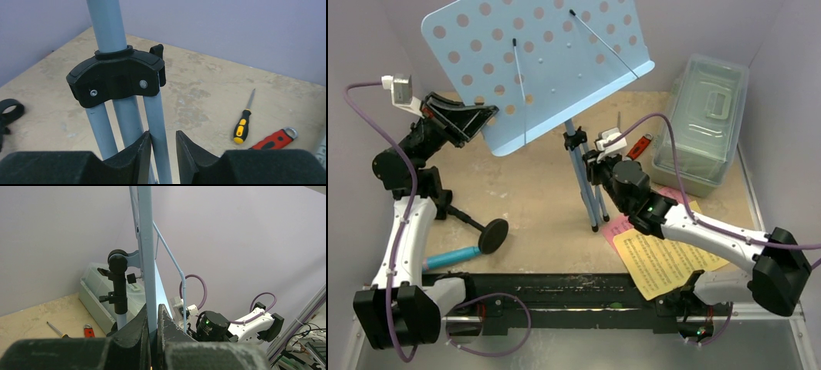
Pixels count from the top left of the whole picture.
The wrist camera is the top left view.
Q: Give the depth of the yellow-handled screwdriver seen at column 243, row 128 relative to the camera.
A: The camera is 38.4 cm from the yellow-handled screwdriver seen at column 243, row 128.
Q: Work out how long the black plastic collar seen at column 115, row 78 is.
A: 6.0 cm or so.
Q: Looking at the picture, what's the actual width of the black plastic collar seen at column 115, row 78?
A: Looks like 3.1 cm.
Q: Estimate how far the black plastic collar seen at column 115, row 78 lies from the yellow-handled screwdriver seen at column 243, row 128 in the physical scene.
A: Straight line: 35.9 cm.
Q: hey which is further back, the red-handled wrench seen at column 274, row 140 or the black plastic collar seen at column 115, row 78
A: My answer is the red-handled wrench.
